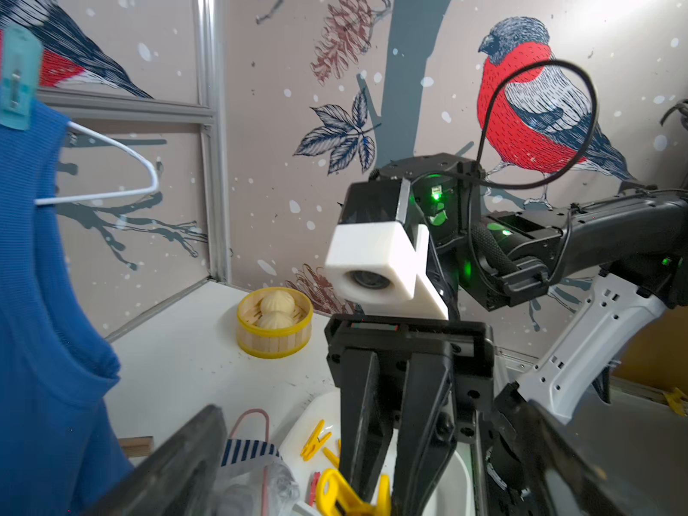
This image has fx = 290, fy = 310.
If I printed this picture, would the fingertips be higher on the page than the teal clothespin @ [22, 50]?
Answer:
no
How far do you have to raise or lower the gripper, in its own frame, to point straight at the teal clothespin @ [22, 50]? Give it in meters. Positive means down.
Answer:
-0.111
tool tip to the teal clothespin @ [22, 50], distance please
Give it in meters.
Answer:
0.275
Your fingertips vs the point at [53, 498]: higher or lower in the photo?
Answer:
higher
